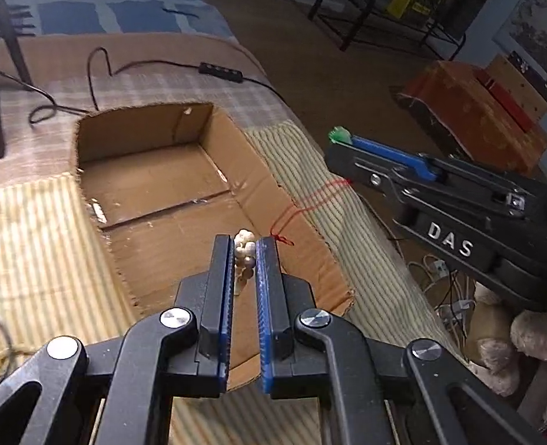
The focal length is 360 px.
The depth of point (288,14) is 1715mm.
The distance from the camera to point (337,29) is 1836mm.
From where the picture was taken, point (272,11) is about 1650mm away.
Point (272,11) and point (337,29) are 421mm apart.
